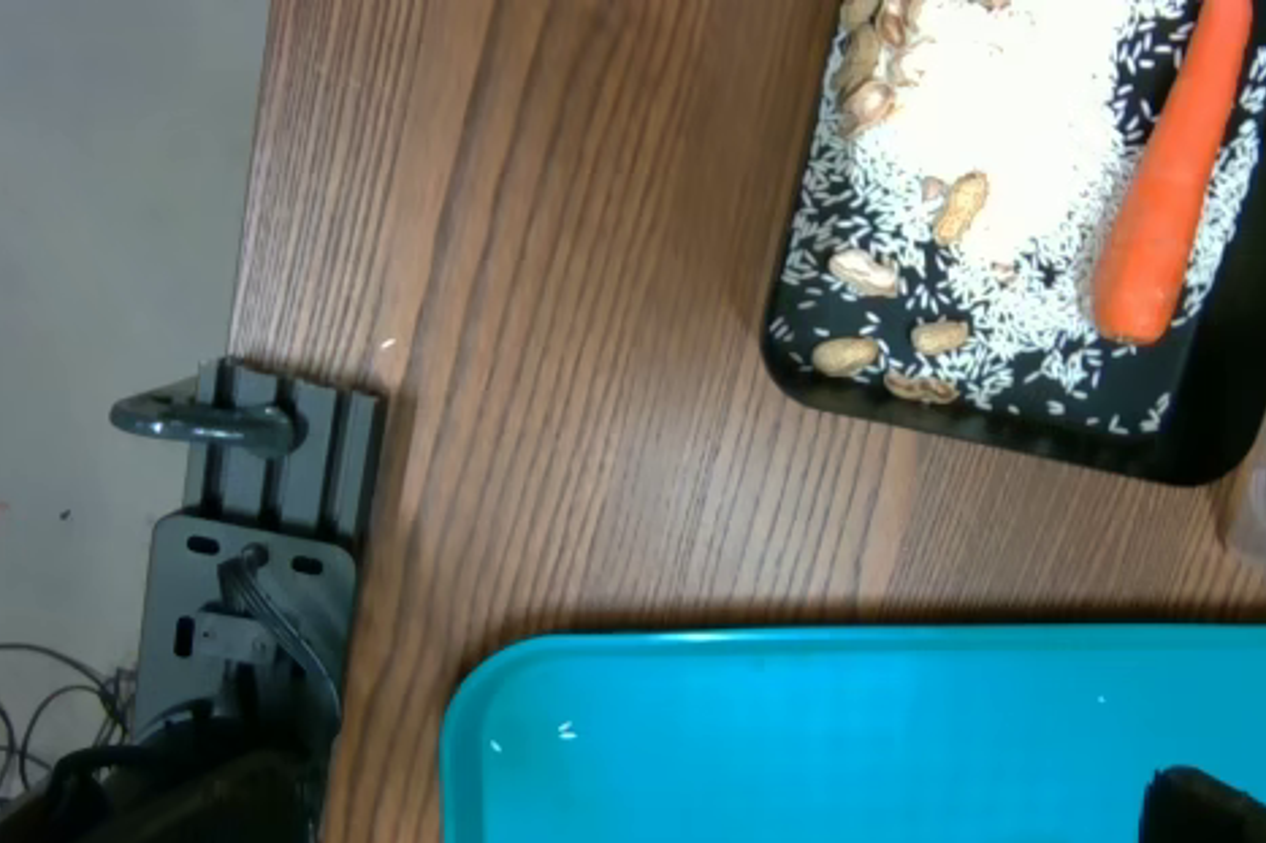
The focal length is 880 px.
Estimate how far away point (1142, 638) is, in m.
0.374
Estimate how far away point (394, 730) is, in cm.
35.3
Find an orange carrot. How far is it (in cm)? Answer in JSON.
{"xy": [1139, 275], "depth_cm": 31.2}
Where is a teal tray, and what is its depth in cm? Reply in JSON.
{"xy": [754, 800], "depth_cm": 37.6}
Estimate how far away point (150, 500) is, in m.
1.108
